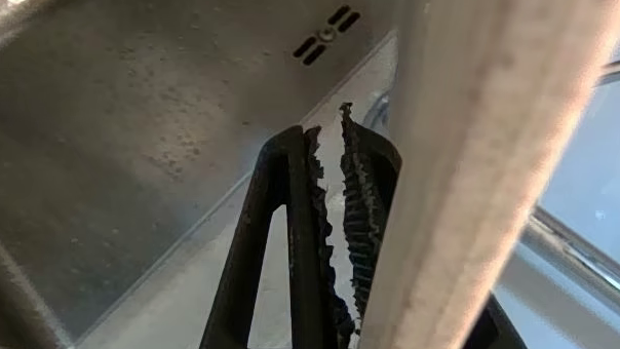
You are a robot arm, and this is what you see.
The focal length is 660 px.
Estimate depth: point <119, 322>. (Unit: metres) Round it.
0.37 metres

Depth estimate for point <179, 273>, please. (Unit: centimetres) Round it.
39 centimetres

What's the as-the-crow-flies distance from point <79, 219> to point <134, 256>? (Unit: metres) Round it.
0.04 metres

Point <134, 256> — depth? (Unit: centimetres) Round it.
39 centimetres

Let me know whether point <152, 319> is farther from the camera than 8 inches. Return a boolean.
true

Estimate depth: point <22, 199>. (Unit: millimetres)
402 millimetres

